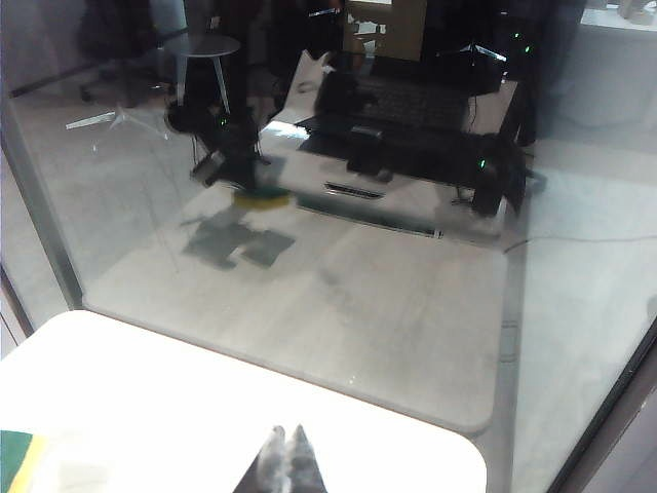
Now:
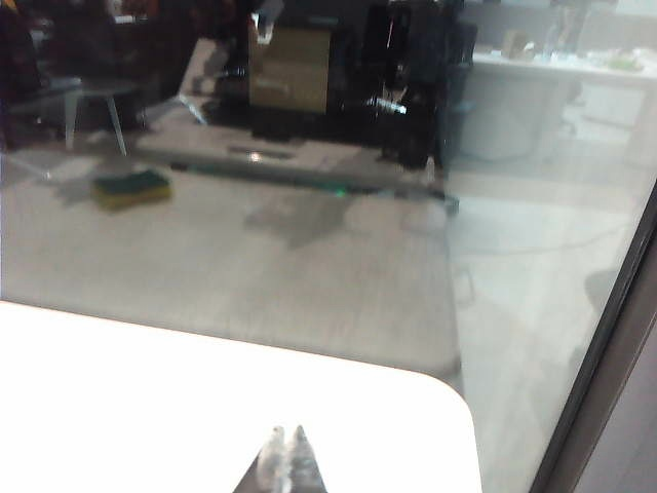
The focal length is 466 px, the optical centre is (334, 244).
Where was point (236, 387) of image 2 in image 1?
[332, 429]
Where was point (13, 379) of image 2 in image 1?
[200, 407]
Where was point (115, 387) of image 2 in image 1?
[259, 420]
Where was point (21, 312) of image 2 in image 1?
[196, 352]
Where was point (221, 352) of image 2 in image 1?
[322, 399]
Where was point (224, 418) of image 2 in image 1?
[324, 452]
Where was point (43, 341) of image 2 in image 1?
[213, 378]
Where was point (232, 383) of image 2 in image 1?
[329, 425]
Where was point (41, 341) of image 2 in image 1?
[212, 378]
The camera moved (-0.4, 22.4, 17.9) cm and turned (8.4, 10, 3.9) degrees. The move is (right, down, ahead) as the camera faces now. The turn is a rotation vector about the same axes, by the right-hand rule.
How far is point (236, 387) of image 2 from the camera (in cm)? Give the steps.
In image 1: (332, 429)
Lens distortion: small
Without the rotation = (332, 429) rotated by (-8.4, -10, -3.9) degrees = (263, 520)
Shift in y = 520 − 387 = 133 px
Pixels from centre = 520 − 244 = 276 px
Depth = (focal length × move down − pixels from centre × move ahead) / shift = (466 × 22.4 − 276 × 17.9) / 133 = (10438.4 − 4940.4) / 133 = 5498 / 133 = 41.3 cm
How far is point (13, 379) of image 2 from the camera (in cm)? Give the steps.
In image 1: (200, 407)
Lens distortion: small
Without the rotation = (200, 407) rotated by (-8.4, -10, -3.9) degrees = (109, 517)
Shift in y = 517 − 379 = 138 px
Pixels from centre = 517 − 244 = 273 px
Depth = (focal length × move down − pixels from centre × move ahead) / shift = (466 × 22.4 − 273 × 17.9) / 138 = (10438.4 − 4886.7) / 138 = 5551.7 / 138 = 40.2 cm
